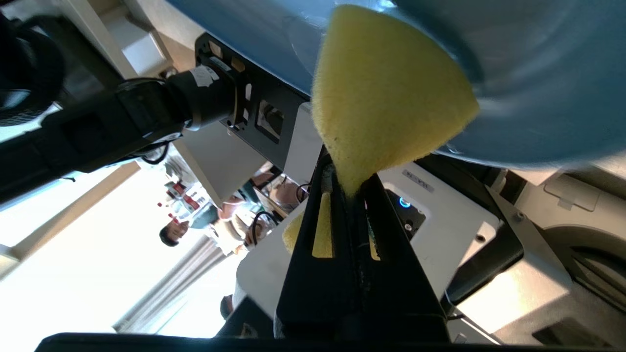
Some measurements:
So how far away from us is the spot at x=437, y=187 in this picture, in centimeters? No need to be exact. 36
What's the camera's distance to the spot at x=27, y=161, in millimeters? 329
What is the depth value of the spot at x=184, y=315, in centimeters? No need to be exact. 400
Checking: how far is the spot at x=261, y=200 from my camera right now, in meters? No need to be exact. 2.10
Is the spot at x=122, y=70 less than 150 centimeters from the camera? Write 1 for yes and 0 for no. 1
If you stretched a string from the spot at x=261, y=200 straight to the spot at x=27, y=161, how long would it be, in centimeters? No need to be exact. 178
